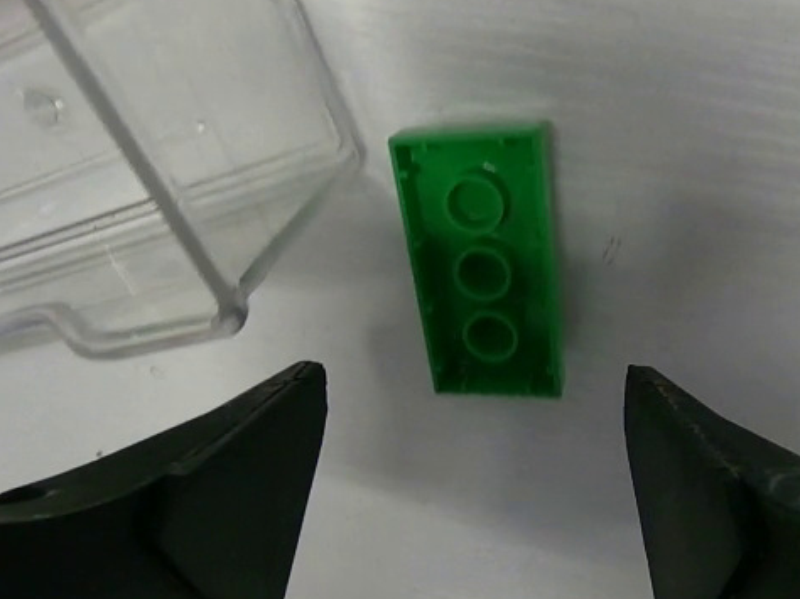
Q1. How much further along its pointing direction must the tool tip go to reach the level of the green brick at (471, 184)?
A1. 2.8 centimetres

